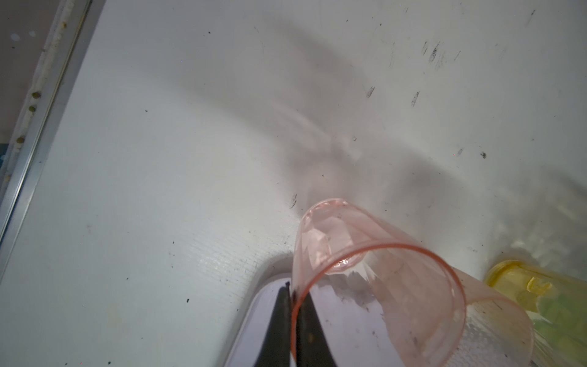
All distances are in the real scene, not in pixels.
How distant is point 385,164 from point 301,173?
0.07m

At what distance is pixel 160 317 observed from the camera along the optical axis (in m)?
0.18

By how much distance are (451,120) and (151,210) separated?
0.866ft

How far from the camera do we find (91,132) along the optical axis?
0.522 feet

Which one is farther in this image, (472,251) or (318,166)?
(472,251)

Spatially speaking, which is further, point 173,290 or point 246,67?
point 173,290

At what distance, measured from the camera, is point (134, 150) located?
0.534 ft

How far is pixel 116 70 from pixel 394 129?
223 millimetres

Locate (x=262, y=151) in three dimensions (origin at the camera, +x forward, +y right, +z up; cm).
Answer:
(17.0, -2.5, 2.1)

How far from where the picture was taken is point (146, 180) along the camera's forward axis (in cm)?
16.7

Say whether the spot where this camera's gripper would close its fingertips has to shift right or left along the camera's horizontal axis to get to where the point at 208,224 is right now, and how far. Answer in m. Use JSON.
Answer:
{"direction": "left", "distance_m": 0.070}

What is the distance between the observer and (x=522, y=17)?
0.564ft

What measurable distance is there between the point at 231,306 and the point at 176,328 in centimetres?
5.3

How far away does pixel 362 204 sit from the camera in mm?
184

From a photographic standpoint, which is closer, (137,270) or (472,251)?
(137,270)

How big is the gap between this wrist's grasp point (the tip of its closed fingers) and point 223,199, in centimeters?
10.3

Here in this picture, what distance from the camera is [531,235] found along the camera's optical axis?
204mm

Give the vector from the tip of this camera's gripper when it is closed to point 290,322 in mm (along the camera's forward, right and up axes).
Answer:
(-19, 0, 2)

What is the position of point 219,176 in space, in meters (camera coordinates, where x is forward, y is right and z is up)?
(0.170, -0.060, 0.002)

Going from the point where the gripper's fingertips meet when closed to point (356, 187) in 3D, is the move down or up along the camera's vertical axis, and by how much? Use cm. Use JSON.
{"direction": "up", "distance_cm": 4.4}

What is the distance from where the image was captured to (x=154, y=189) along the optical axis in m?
0.17

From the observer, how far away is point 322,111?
170 millimetres

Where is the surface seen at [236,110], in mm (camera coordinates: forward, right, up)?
(164, -44, 51)

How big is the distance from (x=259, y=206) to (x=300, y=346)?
0.12m

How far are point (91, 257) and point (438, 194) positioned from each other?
0.30 meters
